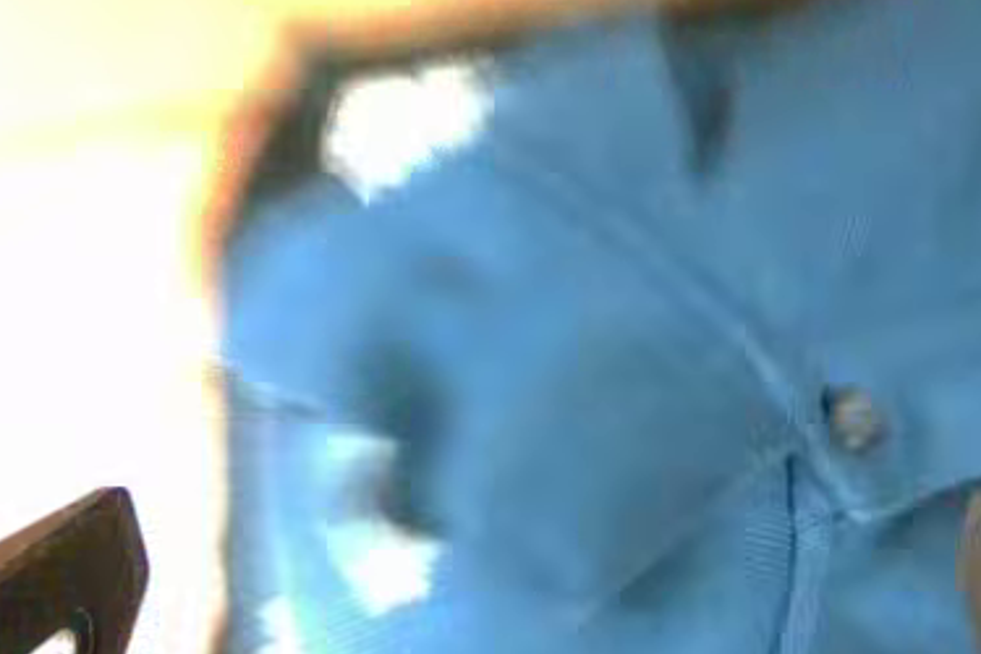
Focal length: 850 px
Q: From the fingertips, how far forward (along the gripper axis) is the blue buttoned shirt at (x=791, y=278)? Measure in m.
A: 0.111
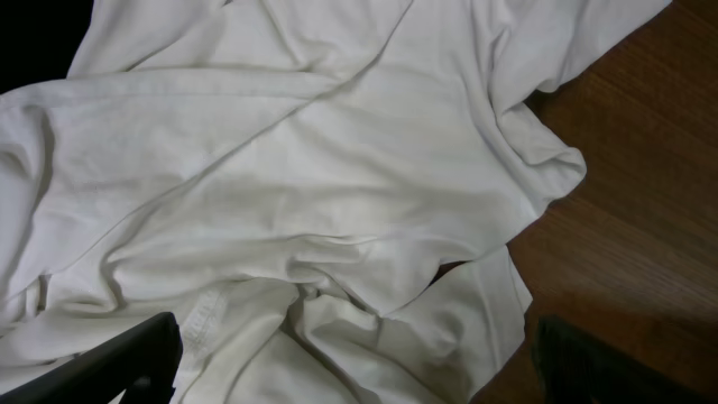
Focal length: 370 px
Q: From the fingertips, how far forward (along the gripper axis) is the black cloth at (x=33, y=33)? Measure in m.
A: 0.117
